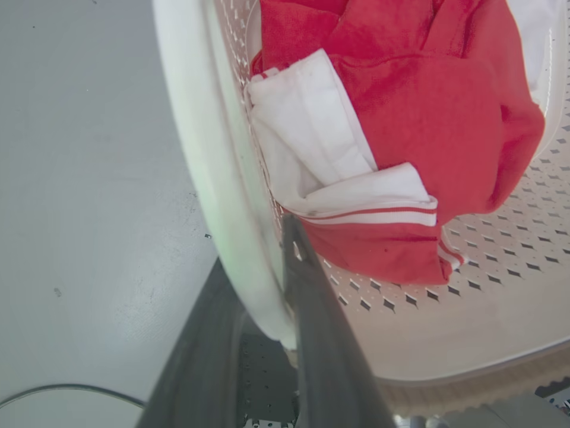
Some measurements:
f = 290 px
**What is the distance between the camera and the spot at pixel (9, 345) in inches? Digits only.**
15.4

**How far away from the viewer does the spot at pixel (46, 190) sit in inches? Digits only.**
14.5

**Give me the range from the camera to the spot at pixel (83, 91). [inches] Digits only.**
13.8

**Tell me how far into the scene the spot at pixel (87, 68) sits, measured from the camera. [inches] Digits only.**
13.6

**How much distance separates the camera from the spot at pixel (62, 154) in inches? Digits only.**
14.3

**Need depth of the spot at pixel (5, 96) from the camera. [inches] Digits only.**
13.7

**So how far away from us is the spot at pixel (66, 205) in this picture in inches? Digits only.**
14.6

**What's the distance between the spot at pixel (9, 345) and the spot at pixel (46, 190) in inches? Digits only.**
9.2

